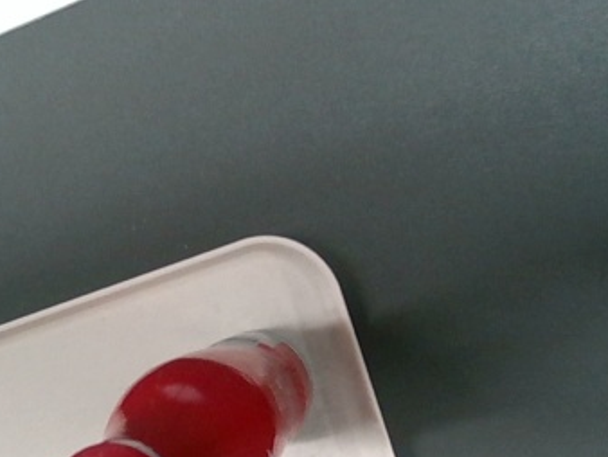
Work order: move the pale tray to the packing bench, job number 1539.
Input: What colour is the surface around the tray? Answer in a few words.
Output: Dark grey
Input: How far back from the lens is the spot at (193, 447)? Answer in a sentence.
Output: That's 166 millimetres.
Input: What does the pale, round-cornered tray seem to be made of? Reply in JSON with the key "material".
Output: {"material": "plastic"}
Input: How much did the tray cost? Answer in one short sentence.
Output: I can't tell the tray's price from the photo.
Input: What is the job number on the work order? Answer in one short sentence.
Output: The job number is 1539.
